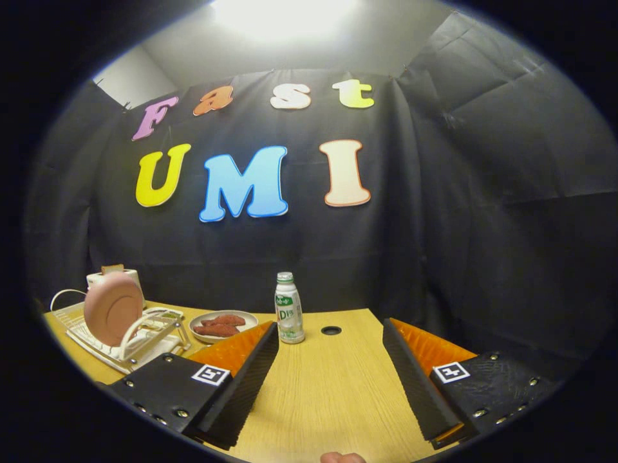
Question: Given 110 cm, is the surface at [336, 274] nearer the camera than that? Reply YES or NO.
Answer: YES

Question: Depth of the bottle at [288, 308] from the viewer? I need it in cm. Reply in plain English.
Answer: From the viewpoint of this photo, the bottle at [288, 308] is 42.5 cm away.

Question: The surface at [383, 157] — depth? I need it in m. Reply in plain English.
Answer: From the viewpoint of this photo, the surface at [383, 157] is 0.713 m away.

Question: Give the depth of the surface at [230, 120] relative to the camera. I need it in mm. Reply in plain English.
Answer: From the viewpoint of this photo, the surface at [230, 120] is 743 mm away.

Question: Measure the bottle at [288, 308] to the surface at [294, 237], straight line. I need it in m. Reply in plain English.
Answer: As the crow flies, the bottle at [288, 308] to the surface at [294, 237] is 0.317 m.

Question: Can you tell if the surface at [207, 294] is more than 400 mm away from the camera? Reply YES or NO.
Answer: YES

